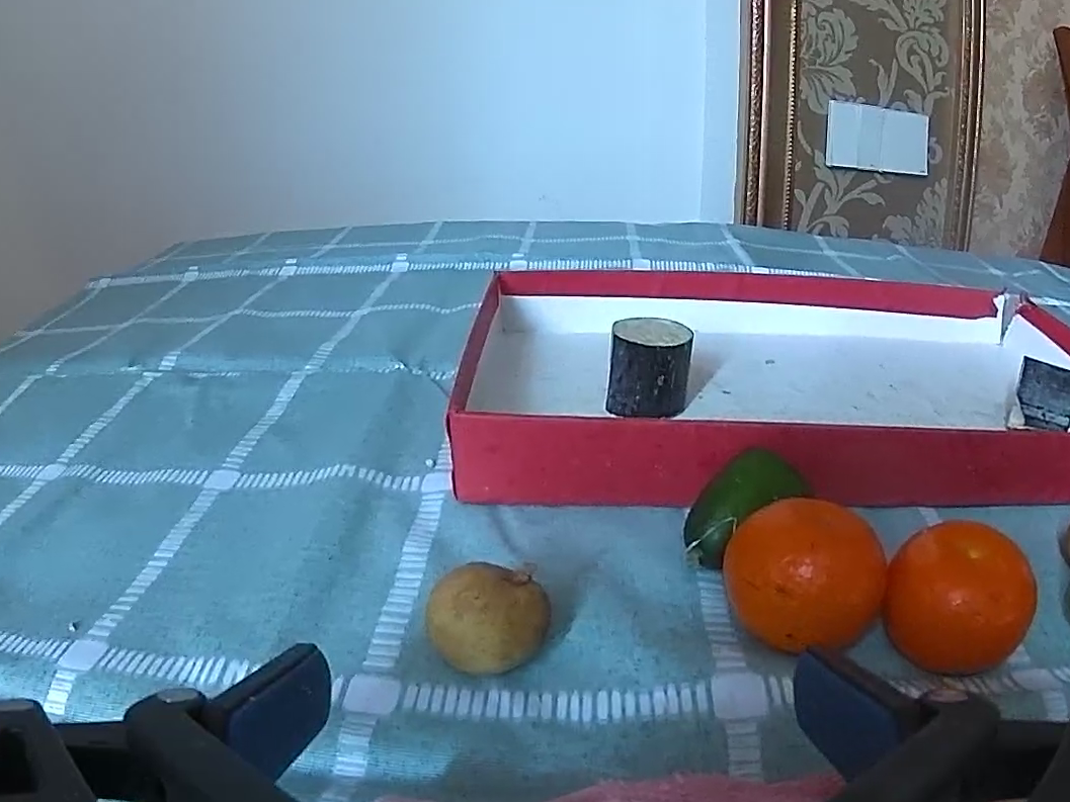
- If the robot picked up the red box near column 818, row 467, which way would it have to carry it in the image to reach the small brown fruit near column 486, row 616, down or up?
A. up
B. down
- B
- Which horizontal direction in the frame leads the small brown fruit near column 486, row 616 to the red box near column 818, row 467?
A. left
B. right
- B
- Considering the gripper fingers open to 2.1 cm, is the small brown fruit near column 486, row 616 too wide to fit between them?
A. Yes
B. No
- A
